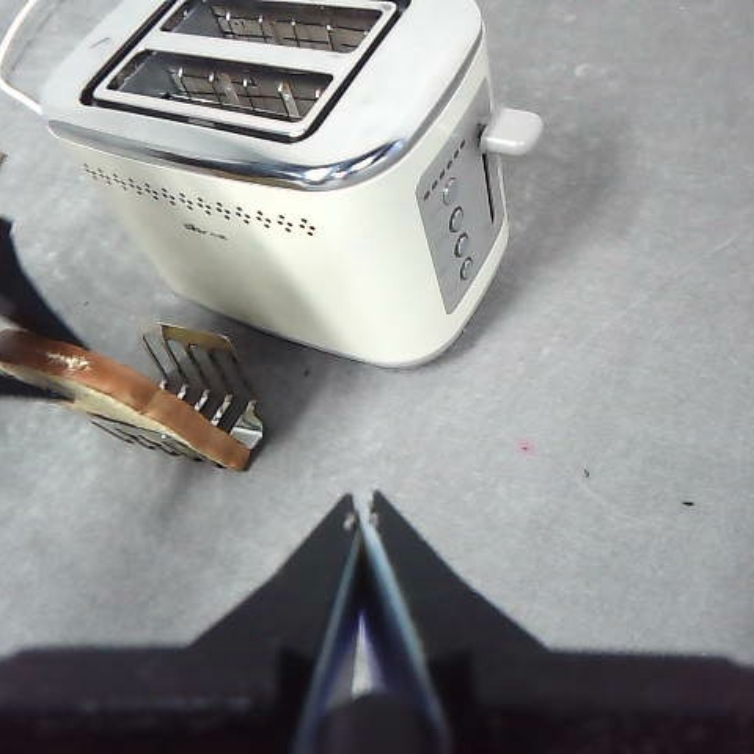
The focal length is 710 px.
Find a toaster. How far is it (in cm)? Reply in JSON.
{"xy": [296, 156], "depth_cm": 32.8}
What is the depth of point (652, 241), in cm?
47.4
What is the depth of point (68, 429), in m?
0.51
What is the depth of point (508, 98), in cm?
58.6
